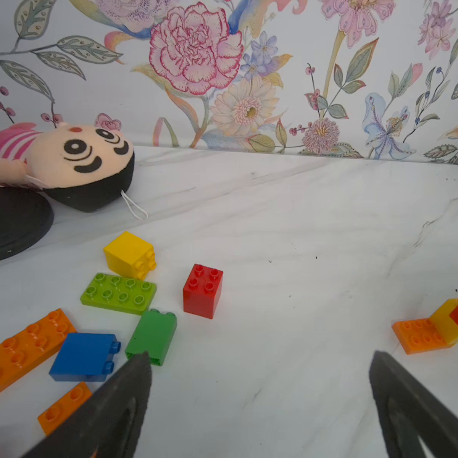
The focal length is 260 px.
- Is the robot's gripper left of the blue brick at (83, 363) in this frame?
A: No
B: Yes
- A
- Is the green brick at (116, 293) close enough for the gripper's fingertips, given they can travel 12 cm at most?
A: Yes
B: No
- B
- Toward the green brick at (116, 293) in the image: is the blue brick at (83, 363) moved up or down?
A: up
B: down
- A
